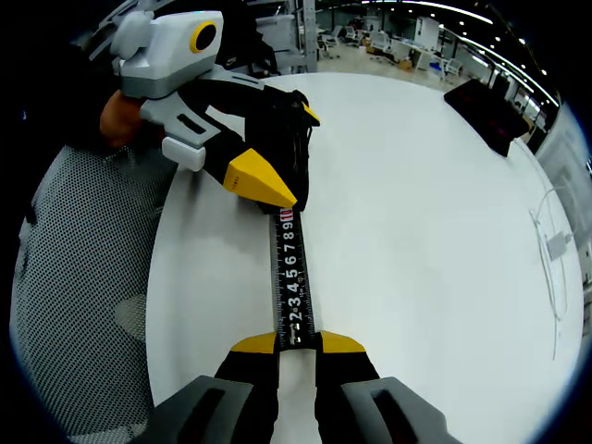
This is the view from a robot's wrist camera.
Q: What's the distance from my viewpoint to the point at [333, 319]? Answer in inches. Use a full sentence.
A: Along the camera's viewing axis, the point at [333, 319] is 5.1 inches out.
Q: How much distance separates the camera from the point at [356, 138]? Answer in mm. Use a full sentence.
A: From the viewpoint of this photo, the point at [356, 138] is 212 millimetres away.
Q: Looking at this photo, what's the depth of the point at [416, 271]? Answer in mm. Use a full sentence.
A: The z-distance from the camera to the point at [416, 271] is 139 millimetres.
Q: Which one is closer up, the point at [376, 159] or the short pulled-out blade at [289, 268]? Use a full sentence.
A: Measured from the camera, the closer of the point at [376, 159] and the short pulled-out blade at [289, 268] is the short pulled-out blade at [289, 268].
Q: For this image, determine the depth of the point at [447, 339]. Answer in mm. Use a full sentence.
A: The z-distance from the camera to the point at [447, 339] is 110 millimetres.
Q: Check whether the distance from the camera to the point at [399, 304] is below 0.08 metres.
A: nope
